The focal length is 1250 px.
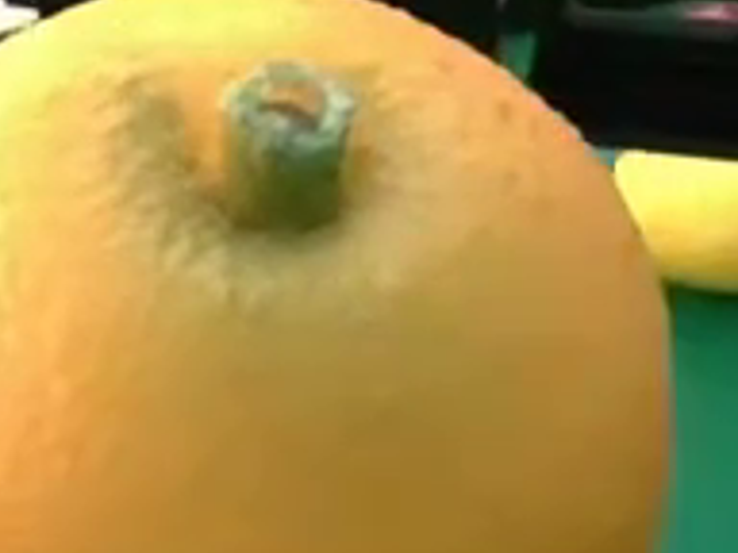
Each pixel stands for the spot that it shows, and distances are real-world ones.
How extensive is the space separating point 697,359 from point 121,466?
0.373 metres

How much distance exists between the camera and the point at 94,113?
65mm

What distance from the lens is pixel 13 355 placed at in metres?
0.060

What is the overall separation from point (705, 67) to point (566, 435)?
4.36 inches

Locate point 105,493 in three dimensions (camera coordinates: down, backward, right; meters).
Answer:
(0.011, -0.060, -0.013)

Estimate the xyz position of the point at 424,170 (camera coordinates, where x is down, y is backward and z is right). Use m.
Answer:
(-0.005, -0.068, 0.002)

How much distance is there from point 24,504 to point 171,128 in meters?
0.021

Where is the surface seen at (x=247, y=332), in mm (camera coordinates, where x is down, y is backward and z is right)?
(3, -62, -6)

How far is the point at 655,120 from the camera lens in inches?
6.77

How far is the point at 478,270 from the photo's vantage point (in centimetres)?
6.7

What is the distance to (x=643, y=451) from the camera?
0.072 metres

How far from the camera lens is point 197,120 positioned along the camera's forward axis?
0.215ft

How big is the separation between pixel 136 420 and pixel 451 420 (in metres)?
0.016

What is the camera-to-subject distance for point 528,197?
0.070 m

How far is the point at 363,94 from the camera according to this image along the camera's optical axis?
0.069 metres

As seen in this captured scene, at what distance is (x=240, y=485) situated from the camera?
61mm
